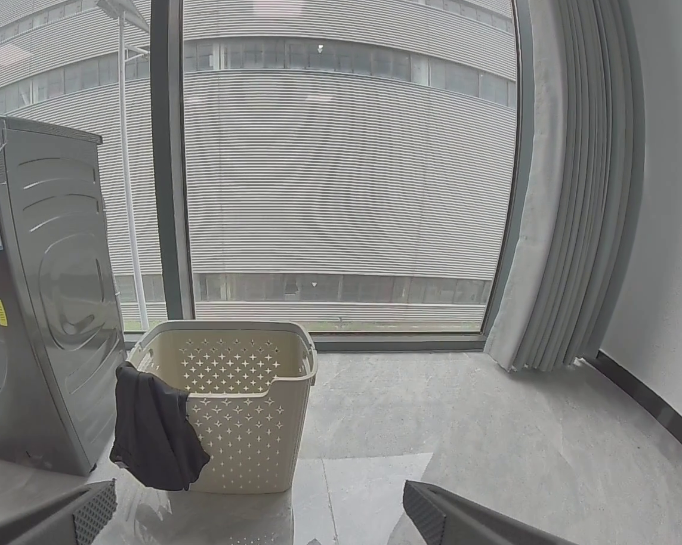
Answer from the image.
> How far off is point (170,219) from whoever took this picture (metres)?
0.962
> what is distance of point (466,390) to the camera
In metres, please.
1.168
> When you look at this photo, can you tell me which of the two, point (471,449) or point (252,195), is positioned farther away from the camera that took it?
point (252,195)
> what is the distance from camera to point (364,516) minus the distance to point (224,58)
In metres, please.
-0.412
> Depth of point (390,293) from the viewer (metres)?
1.427
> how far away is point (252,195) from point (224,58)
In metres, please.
0.536
